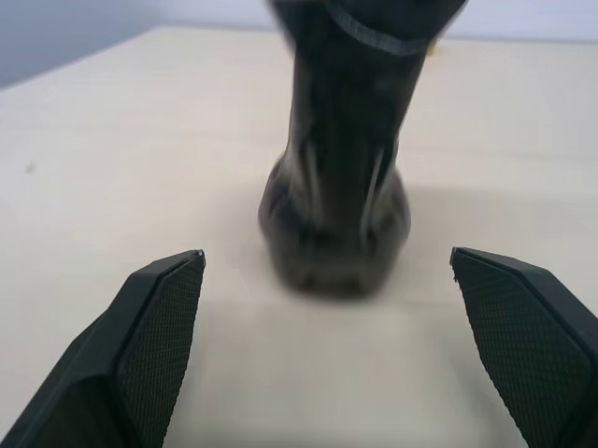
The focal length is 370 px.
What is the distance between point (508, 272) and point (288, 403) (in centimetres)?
6.3

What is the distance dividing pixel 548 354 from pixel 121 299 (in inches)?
3.11

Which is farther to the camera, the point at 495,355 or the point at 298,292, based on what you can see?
the point at 298,292

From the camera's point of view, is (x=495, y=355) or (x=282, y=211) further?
(x=282, y=211)

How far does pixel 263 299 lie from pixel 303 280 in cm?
1.5

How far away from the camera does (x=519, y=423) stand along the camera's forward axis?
72 millimetres

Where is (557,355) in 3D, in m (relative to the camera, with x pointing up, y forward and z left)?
(-0.023, 0.063, -0.045)

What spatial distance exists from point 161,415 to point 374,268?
0.255 ft

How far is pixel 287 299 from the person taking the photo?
0.424ft

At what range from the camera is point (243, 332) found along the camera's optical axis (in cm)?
11.4

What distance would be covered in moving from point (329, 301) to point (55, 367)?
0.086 metres

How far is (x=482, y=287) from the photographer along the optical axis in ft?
0.288

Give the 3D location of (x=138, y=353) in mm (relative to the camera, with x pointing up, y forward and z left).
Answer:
(-22, 63, 27)

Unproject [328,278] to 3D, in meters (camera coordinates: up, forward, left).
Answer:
(-0.018, 0.125, -0.011)

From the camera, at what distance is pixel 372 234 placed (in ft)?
0.375

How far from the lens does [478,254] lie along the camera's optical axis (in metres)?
0.093

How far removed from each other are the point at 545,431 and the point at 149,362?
7.2cm

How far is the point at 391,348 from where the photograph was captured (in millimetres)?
112

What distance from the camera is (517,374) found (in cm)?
7.3

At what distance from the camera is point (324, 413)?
97 mm

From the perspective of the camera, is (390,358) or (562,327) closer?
(562,327)
